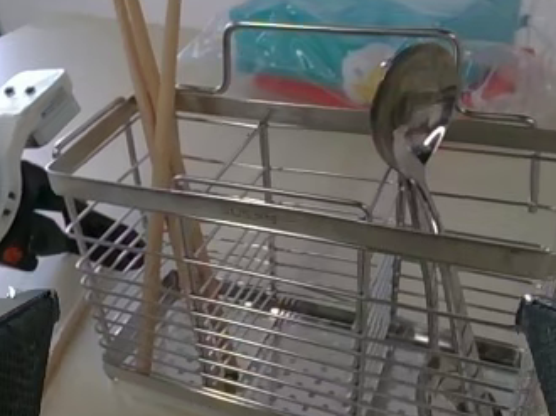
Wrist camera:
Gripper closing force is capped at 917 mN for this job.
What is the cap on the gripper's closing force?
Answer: 917 mN
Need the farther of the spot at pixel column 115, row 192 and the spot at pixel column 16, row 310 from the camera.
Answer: Probably the spot at pixel column 115, row 192.
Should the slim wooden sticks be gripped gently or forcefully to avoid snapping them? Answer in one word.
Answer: Gently
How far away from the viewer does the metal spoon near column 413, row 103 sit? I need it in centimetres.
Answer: Roughly 25 cm from the viewpoint.
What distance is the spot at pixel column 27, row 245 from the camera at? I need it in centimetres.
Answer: 38 cm, roughly.
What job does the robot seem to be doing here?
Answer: Sorting utensils in a rack
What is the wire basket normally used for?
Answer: Holding and draining utensils
